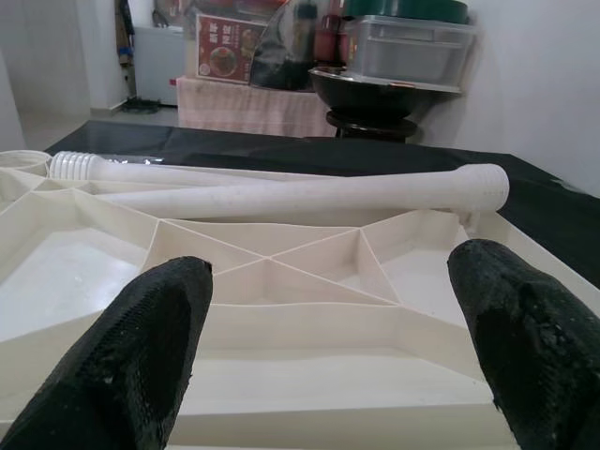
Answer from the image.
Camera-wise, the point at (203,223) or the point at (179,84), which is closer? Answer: Looks like the point at (203,223).
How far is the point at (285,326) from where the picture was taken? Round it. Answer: Estimated at 22 centimeters.
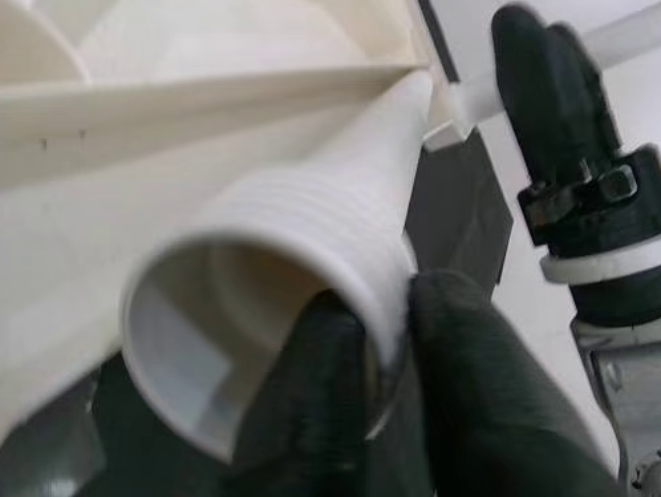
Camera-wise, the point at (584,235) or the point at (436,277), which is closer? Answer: Looks like the point at (436,277).
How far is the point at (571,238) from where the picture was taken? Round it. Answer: Estimated at 23 centimeters.
